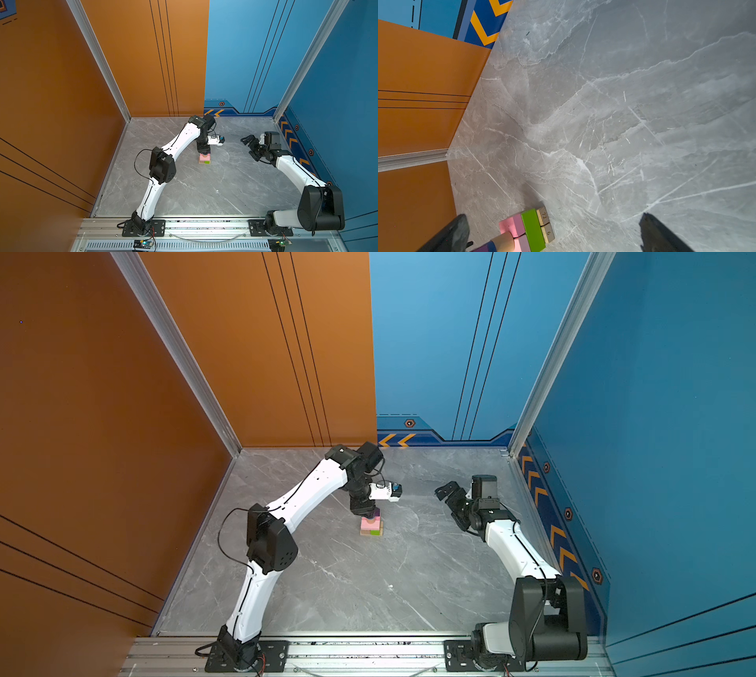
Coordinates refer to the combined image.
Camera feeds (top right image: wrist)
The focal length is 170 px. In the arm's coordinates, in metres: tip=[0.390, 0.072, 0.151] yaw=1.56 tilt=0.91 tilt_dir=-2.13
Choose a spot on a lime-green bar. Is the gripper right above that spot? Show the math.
Lime-green bar: at (533, 231)
Where the gripper would land: (646, 169)
Offset right in the image ≈ -0.161 m
Offset up in the image ≈ -0.125 m
Image right, in the arm's axes = (cos(yaw), sin(yaw)) = (cos(1.56), sin(1.56)) = (0.011, 1.000)
Image up, in the arm's axes = (-sin(yaw), cos(yaw)) = (-1.000, 0.011)
Move = offset right × image right + offset up × image up = -0.161 × (0.011, 1.000) + (-0.125) × (-1.000, 0.011) = (0.123, -0.162) m
New position = tip + move = (0.390, 0.072) + (0.123, -0.162) = (0.513, -0.090) m
Distance to move = √(0.123² + (-0.162)²) = 0.203 m
Lined up (within 0.02 m)? 0.203 ≥ 0.02, so no
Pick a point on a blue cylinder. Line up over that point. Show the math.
Blue cylinder: at (493, 251)
Where the gripper would land: (646, 169)
Offset right in the image ≈ -0.174 m
Offset up in the image ≈ -0.132 m
Image right, in the arm's axes = (cos(yaw), sin(yaw)) = (cos(1.56), sin(1.56)) = (0.011, 1.000)
Image up, in the arm's axes = (-sin(yaw), cos(yaw)) = (-1.000, 0.011)
Move = offset right × image right + offset up × image up = -0.174 × (0.011, 1.000) + (-0.132) × (-1.000, 0.011) = (0.130, -0.175) m
New position = tip + move = (0.390, 0.072) + (0.130, -0.175) = (0.520, -0.103) m
Distance to move = √(0.130² + (-0.175)²) = 0.218 m
Lined up before the move (within 0.02 m)? 0.218 ≥ 0.02, so no
